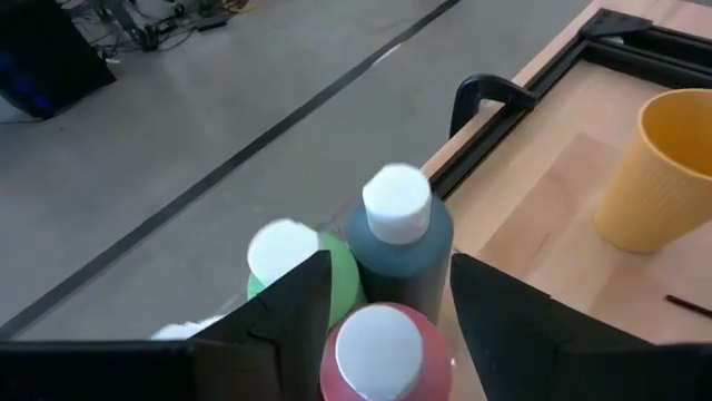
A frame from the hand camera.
how far from the blue bottle are the gripper tips right now
[centimetres] Answer in JSON.
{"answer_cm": 3.6}
